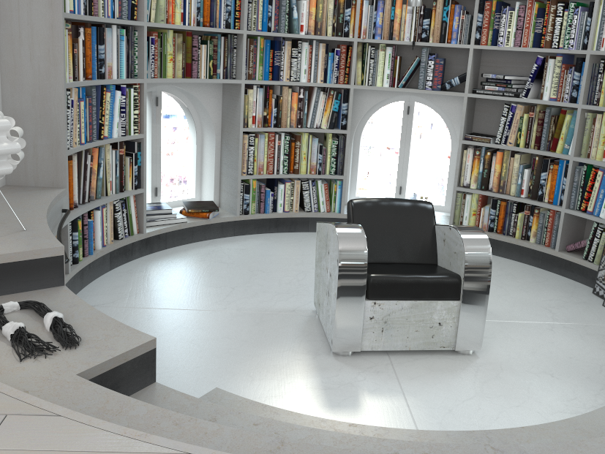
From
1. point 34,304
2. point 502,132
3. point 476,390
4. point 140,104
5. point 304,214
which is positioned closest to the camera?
point 34,304

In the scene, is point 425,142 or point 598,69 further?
point 425,142

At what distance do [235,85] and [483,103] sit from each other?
2085 millimetres

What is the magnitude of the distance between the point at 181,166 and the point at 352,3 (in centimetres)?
2131

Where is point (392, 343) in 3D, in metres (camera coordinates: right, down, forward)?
(0.47, 0.61, 3.42)

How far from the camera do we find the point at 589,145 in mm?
4689

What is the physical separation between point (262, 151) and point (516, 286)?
2248mm

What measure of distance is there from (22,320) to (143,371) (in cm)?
50

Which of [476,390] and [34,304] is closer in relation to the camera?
[34,304]

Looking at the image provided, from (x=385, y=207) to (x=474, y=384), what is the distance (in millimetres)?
1132

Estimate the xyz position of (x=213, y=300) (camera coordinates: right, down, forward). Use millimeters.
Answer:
(-552, 457, 4031)

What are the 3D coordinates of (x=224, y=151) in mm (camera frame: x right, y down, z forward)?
(-660, -636, 5451)

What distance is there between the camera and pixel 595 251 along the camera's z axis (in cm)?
467

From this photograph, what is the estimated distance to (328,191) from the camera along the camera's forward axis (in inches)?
222

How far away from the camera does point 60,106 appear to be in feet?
11.7

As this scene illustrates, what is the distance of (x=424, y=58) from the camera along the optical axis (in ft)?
17.2

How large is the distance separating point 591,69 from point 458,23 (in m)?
1.10

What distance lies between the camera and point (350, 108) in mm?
5410

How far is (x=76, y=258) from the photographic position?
3999 mm

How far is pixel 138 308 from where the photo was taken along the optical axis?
3859 mm

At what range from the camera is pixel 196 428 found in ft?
5.89

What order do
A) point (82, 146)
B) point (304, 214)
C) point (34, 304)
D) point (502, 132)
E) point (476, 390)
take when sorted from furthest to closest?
point (304, 214) > point (502, 132) > point (82, 146) > point (476, 390) > point (34, 304)

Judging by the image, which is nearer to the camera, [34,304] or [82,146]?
[34,304]
